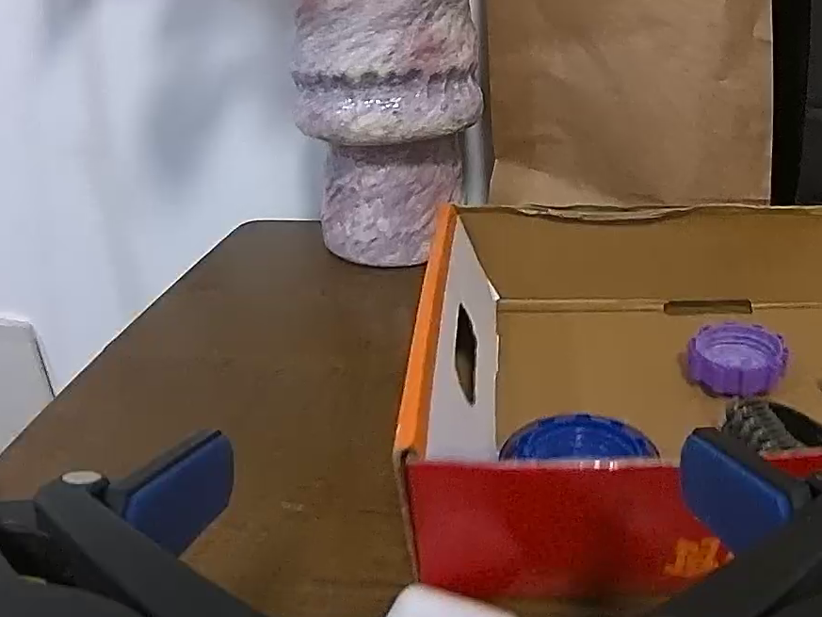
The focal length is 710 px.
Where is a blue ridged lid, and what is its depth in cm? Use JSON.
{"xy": [578, 441], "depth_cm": 28.8}
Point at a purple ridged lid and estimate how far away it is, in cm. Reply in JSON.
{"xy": [736, 359], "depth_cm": 33.6}
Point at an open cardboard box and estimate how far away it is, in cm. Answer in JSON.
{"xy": [661, 510], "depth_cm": 20.5}
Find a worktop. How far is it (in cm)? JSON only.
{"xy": [237, 387], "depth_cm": 36.8}
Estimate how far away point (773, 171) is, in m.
0.48
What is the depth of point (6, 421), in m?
0.83
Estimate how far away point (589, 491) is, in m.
0.20
